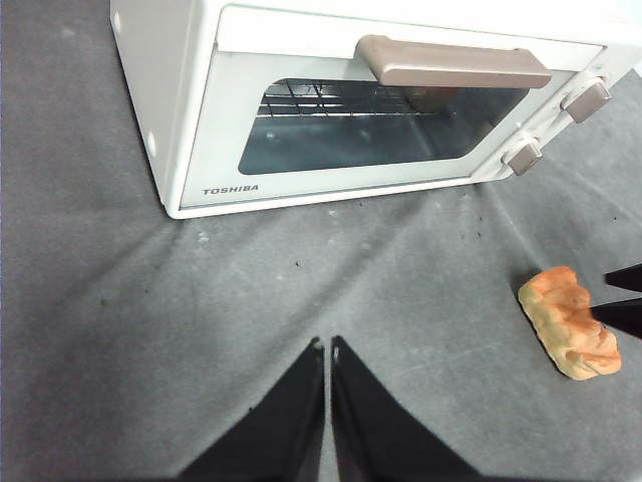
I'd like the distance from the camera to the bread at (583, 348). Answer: about 398 mm
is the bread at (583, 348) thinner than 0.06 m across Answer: yep
